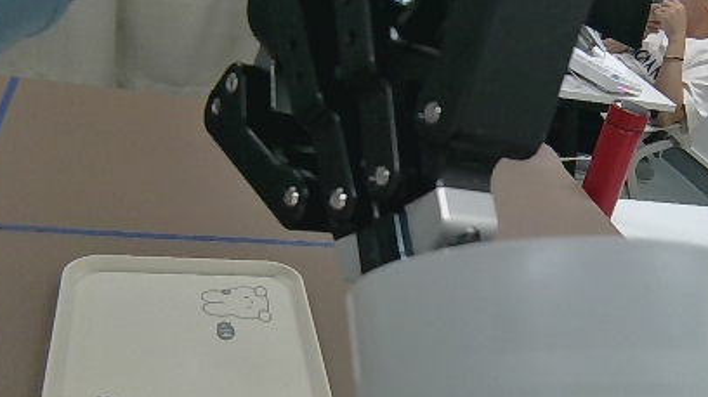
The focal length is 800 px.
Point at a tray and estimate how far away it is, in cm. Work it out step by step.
Position in the image: (186, 390)
Edge pixels: (44, 384), (321, 364)
Apparent size = sqrt((321 - 44)**2 + (384 - 364)**2) = 278 px
True size ~ 22.3 cm
Depth = focal length * true size / apparent size = 800 * 22.3 / 278 = 64.2 cm
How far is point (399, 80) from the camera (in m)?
0.182
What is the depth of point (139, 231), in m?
0.856
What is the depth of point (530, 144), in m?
0.176
